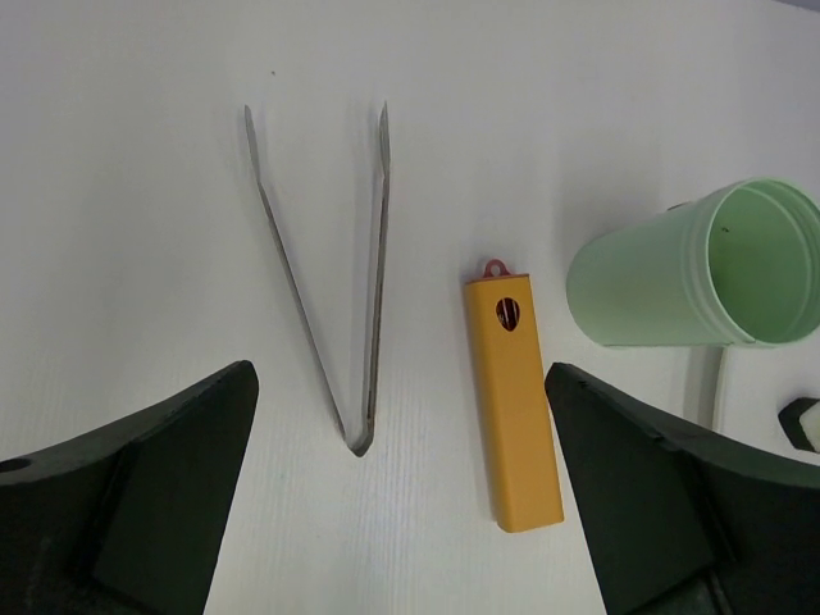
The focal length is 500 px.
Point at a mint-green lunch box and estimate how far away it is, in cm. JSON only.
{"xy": [692, 269], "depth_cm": 30.0}
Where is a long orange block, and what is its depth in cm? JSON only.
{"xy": [513, 410], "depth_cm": 39.2}
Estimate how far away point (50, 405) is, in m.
0.344
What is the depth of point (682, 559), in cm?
8.0
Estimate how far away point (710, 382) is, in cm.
46.5
